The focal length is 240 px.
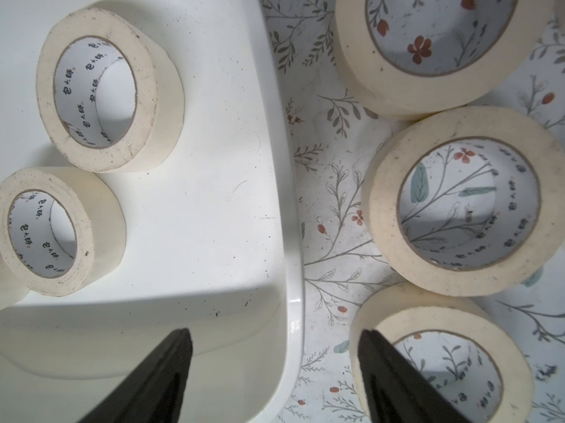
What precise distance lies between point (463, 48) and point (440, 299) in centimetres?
16.9

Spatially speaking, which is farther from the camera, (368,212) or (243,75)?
(243,75)

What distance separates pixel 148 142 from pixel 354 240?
7.32 inches

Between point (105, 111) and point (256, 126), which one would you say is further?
point (105, 111)

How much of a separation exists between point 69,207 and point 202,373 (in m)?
0.180

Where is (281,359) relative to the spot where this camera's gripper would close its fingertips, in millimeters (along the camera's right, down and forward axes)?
(1, 30, 43)

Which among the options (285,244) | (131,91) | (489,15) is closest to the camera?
(285,244)

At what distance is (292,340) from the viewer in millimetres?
130

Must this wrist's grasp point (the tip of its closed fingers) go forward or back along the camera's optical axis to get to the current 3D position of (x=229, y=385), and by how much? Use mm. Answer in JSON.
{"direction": "forward", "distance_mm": 74}

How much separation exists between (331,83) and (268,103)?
10.2 cm

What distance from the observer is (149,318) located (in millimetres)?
254

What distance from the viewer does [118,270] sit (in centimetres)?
25.4

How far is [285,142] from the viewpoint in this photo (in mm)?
115

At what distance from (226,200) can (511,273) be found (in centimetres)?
21.4

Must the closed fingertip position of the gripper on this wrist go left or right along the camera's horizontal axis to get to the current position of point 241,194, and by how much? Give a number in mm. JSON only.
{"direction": "left", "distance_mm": 37}

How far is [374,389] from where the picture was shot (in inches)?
3.63

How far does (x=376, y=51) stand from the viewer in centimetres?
15.0

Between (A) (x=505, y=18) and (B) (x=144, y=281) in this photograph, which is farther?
(B) (x=144, y=281)

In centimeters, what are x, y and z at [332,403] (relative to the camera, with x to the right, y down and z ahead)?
(4.9, 17.4, 23.4)

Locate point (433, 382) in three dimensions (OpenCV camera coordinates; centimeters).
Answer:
(13.3, 14.0, 21.4)

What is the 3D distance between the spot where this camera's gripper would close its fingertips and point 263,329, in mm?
122

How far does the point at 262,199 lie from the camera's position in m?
0.212

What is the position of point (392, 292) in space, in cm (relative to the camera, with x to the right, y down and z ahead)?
(8.9, 6.1, 19.5)

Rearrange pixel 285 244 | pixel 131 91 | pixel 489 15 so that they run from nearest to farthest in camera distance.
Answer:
1. pixel 285 244
2. pixel 489 15
3. pixel 131 91

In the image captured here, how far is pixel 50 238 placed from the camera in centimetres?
26.3

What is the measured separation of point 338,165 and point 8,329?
0.441m

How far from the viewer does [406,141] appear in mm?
155
